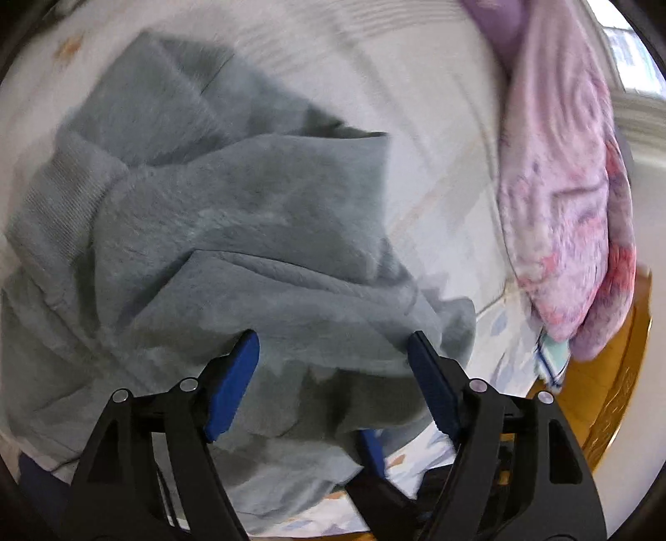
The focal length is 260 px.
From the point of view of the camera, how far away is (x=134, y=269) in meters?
0.11

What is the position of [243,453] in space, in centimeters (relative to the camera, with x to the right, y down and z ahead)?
(-8.1, 16.8, 17.5)

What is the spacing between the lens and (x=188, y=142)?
0.372 ft

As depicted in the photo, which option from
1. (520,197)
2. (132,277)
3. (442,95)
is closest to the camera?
(132,277)

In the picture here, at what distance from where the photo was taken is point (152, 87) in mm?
89

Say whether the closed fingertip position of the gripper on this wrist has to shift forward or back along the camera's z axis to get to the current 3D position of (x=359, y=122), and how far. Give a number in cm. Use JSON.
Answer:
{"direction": "forward", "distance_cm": 2.8}

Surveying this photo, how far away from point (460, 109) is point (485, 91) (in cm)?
8.1

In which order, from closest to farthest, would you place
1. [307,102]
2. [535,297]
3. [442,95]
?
[307,102] < [442,95] < [535,297]

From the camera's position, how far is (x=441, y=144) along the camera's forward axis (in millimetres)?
201

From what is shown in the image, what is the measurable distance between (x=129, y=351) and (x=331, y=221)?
149 mm

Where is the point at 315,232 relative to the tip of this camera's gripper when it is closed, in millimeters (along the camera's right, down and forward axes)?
(-10, -55, 15)

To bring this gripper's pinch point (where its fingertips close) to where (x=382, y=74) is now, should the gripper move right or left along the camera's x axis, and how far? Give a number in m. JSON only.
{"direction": "right", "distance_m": 0.039}

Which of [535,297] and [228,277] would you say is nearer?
[228,277]

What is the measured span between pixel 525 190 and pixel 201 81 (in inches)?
14.53

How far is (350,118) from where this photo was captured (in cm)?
15.5

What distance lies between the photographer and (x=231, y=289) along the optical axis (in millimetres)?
125

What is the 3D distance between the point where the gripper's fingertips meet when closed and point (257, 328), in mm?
40

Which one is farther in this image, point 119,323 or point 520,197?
point 520,197

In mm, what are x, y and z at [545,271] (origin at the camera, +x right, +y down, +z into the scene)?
(337, 6, 300)

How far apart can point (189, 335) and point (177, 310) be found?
0.049 feet

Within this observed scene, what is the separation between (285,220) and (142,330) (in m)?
0.10

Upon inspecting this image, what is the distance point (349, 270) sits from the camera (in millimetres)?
159

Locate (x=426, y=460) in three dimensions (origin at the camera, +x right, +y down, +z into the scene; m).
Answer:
(0.209, 0.429, 0.419)

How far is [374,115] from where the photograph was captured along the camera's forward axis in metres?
0.16

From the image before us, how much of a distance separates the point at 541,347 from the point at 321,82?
928 mm

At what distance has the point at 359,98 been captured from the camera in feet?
0.50

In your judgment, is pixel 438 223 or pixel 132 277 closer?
pixel 132 277
